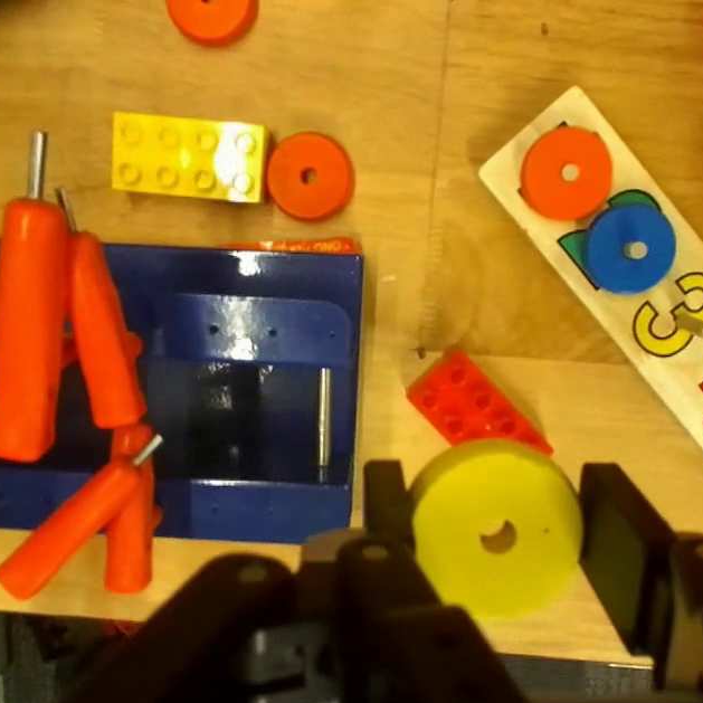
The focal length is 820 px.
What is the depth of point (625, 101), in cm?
34.6
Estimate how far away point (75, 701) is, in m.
0.09
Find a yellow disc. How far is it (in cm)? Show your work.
Position in the image: (495, 501)
Edges: (490, 439), (505, 616)
Apparent size = √((505 - 490)² + (616 - 439)²) = 178 px
Real size ≈ 3.7 cm
Depth = focal length · real size / apparent size = 820 · 3.7 / 178 = 17.0 cm
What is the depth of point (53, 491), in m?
0.32
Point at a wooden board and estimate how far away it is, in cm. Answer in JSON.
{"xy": [694, 367], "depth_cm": 36.2}
